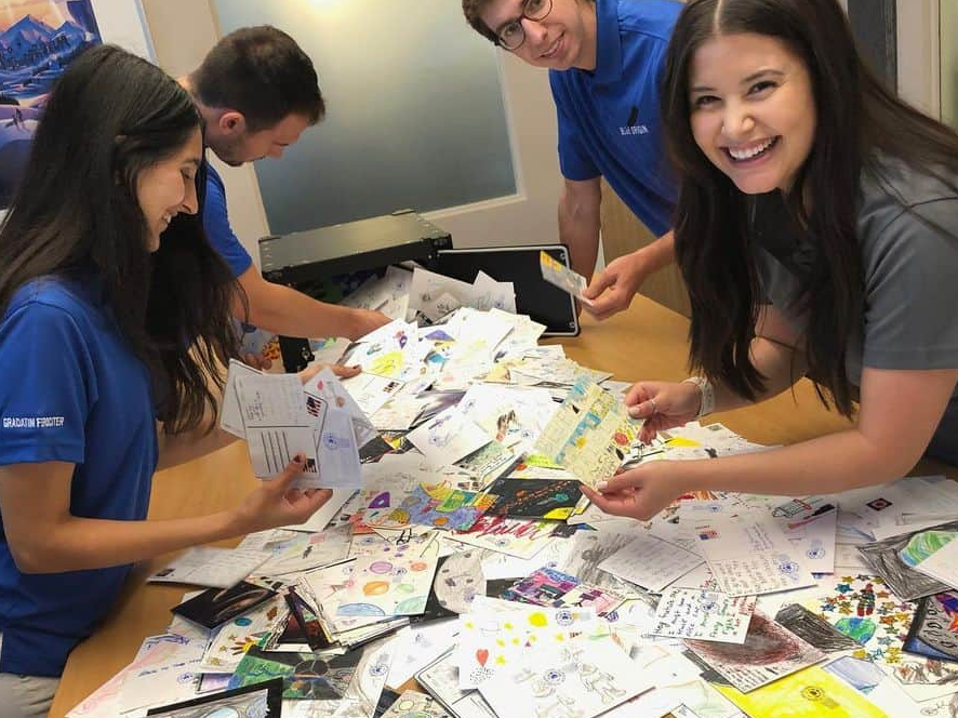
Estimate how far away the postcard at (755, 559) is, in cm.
122.9
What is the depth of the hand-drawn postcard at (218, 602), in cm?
133.6
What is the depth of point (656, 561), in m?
1.25
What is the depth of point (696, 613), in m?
1.13
